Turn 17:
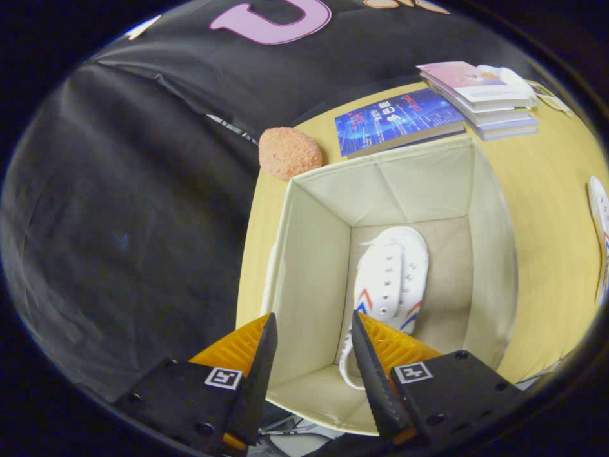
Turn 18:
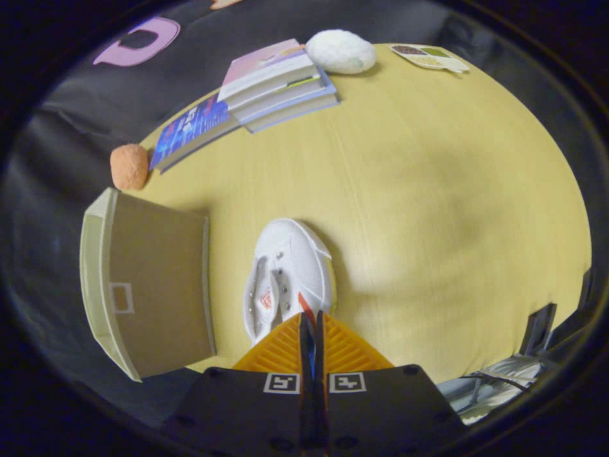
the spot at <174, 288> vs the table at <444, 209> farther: The spot at <174, 288>.
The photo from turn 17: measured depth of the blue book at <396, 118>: 34.8 cm.
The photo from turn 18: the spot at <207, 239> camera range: 32.3 cm.
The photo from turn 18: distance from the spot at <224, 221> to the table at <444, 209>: 31.3 cm.
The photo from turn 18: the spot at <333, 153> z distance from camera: 27.7 cm.
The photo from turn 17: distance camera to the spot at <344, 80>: 52.2 cm.
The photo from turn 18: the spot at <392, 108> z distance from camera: 25.9 cm.
